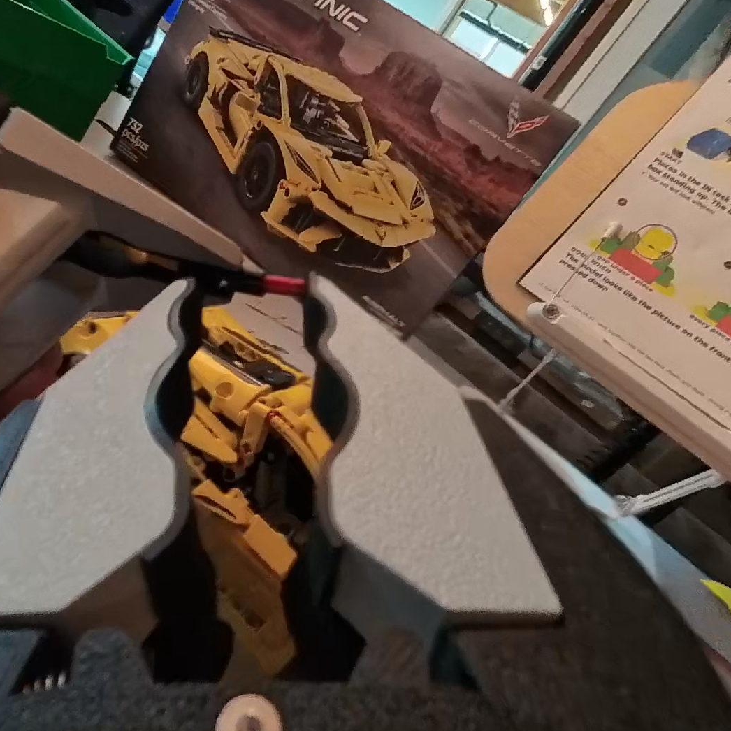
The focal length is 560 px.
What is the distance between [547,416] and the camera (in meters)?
3.634

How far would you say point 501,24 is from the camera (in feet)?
13.065

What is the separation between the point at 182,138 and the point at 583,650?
0.595 metres

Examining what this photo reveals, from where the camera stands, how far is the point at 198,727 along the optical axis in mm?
49

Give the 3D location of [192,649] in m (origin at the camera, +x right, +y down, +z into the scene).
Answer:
(-0.064, 0.102, 0.197)

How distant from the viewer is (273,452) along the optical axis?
0.792ft

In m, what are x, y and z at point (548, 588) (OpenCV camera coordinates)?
(0.020, 0.026, 0.072)

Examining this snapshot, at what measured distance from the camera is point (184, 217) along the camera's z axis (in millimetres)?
133

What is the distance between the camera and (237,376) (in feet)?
0.805

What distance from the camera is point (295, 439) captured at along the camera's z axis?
0.226 m

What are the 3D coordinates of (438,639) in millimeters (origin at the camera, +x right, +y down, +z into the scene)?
(7, 31, 67)

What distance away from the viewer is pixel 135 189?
0.419ft

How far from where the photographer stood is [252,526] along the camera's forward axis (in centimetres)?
21.1

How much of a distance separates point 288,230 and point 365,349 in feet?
1.554
